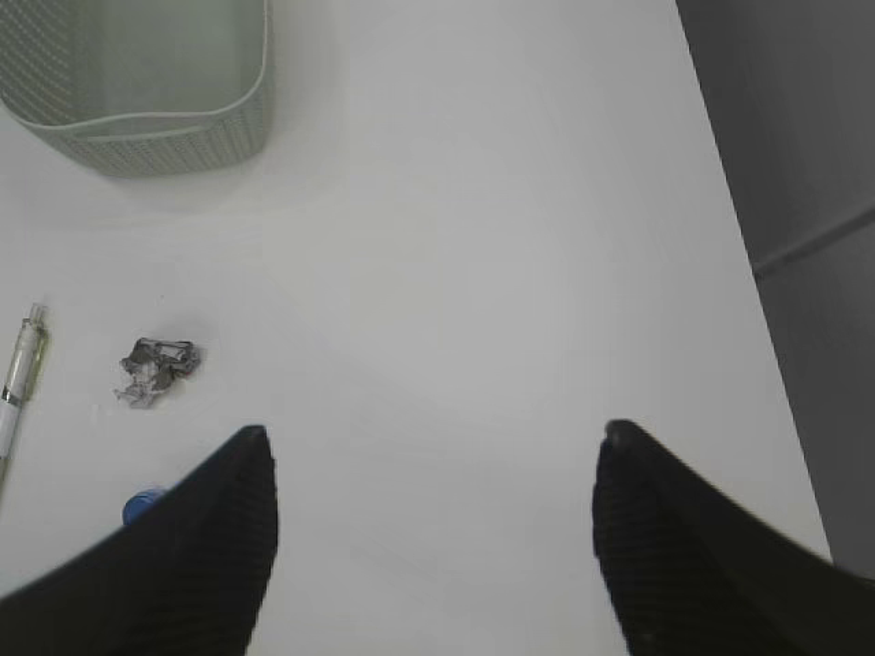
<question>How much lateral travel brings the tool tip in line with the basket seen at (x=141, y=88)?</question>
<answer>Left by 19.7 cm.</answer>
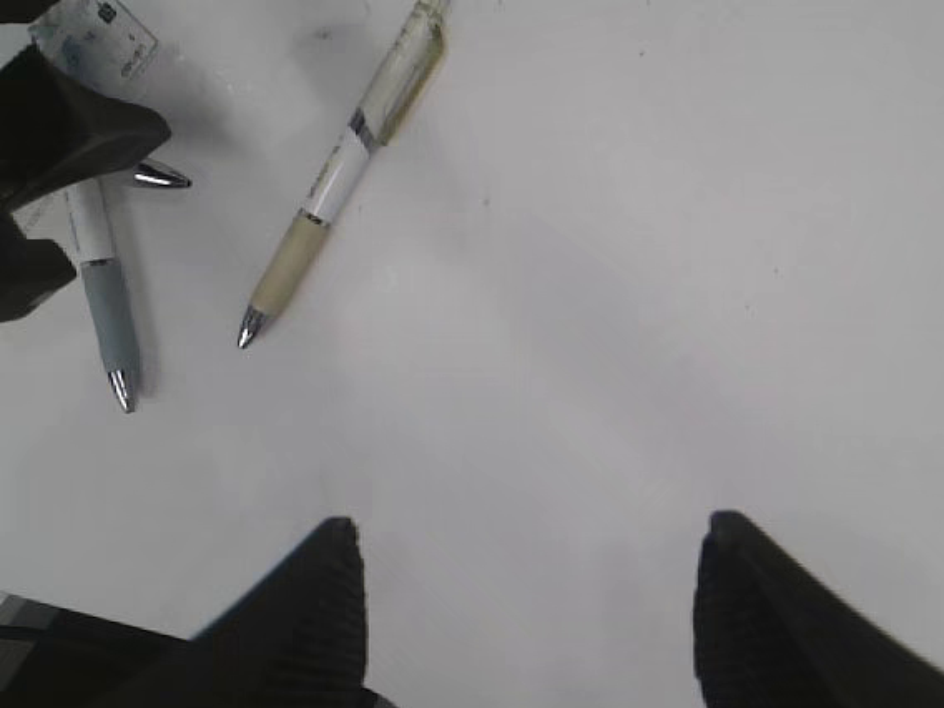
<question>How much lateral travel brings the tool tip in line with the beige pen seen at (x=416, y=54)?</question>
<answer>Left by 3.4 cm.</answer>
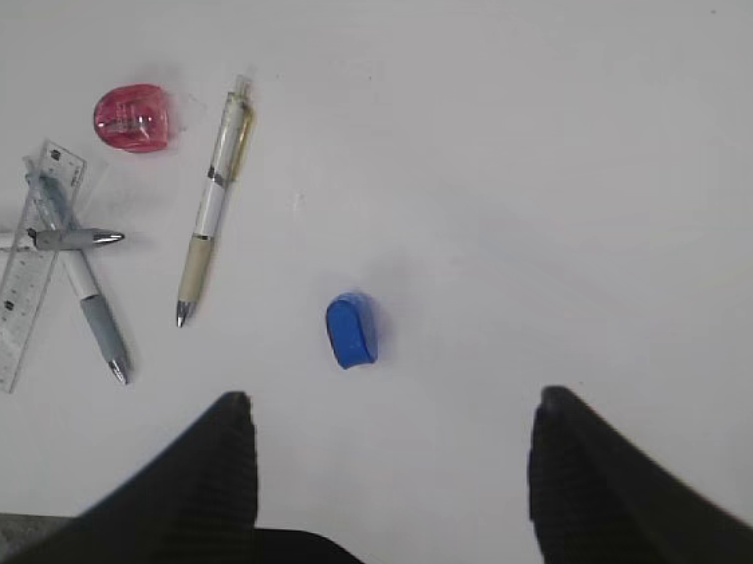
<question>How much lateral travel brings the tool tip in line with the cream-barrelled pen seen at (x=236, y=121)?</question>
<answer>Left by 8.2 cm.</answer>
